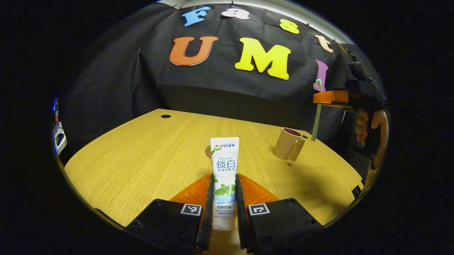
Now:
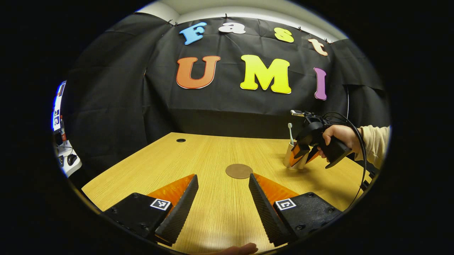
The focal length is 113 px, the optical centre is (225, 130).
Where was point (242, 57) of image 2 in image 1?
[241, 39]
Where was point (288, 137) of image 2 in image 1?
[280, 124]
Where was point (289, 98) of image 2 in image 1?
[285, 84]
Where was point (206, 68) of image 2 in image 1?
[201, 47]
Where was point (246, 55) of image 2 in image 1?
[246, 38]
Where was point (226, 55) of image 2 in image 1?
[225, 36]
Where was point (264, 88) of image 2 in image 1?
[260, 70]
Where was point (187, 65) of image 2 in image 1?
[183, 44]
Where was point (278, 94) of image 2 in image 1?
[274, 79]
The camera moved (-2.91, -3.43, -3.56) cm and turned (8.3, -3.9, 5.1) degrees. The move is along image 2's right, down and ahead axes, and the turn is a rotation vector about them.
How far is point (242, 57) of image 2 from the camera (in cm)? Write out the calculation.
Same point in image 1: (241, 39)
Lens distortion: too large to triangulate
Depth by eye ≈ 57.4 cm
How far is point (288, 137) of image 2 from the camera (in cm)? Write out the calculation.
Same point in image 1: (280, 124)
Lens distortion: too large to triangulate
Depth by eye ≈ 70.1 cm
